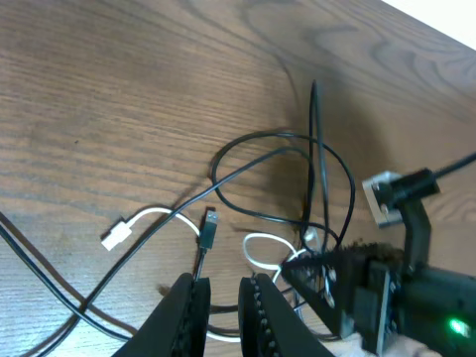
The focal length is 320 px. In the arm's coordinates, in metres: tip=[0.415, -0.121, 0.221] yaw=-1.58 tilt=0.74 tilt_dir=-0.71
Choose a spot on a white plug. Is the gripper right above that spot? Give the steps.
White plug: pixel (119, 233)
Going straight down, the gripper lands at: (95, 232)
Gap right in the image ≈ 0.020 m
Gap up in the image ≈ -0.001 m
Image right, in the arm's axes = (cos(yaw), sin(yaw)) = (cos(-1.58), sin(-1.58)) = (-0.009, -1.000)
Image up, in the arm's axes = (-sin(yaw), cos(yaw)) = (1.000, -0.009)
Move = gap right × image right + gap up × image up = 0.020 × (-0.009, -1.000) + (-0.001) × (1.000, -0.009) = (-0.001, -0.020) m
Goal = tip + move = (0.415, -0.121) + (-0.001, -0.020) = (0.414, -0.141) m
Length of the move = √((-0.001)² + (-0.020)²) = 0.02002 m
Lined up (within 0.02 m)? 0.02002 ≥ 0.02, so no
